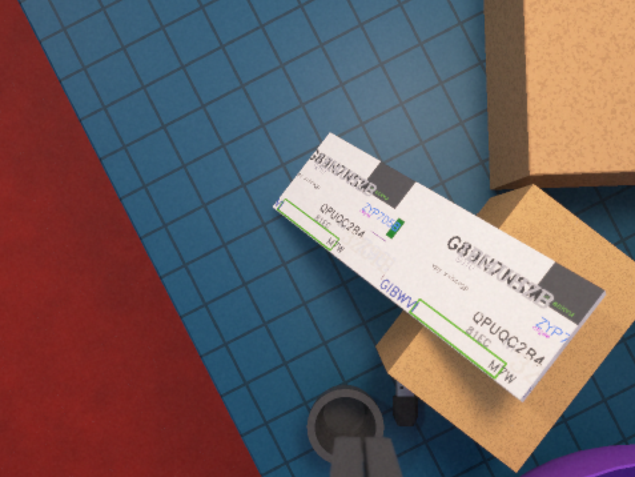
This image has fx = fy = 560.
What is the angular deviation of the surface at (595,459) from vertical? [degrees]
7°.
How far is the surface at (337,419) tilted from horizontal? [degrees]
0°.
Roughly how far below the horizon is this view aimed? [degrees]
88°.
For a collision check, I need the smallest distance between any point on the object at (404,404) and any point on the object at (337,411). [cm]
1.4 cm.
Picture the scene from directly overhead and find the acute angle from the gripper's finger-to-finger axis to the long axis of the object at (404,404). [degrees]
88°.
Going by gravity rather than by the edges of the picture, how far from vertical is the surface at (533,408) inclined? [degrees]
90°.
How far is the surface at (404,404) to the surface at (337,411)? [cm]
4.6 cm.
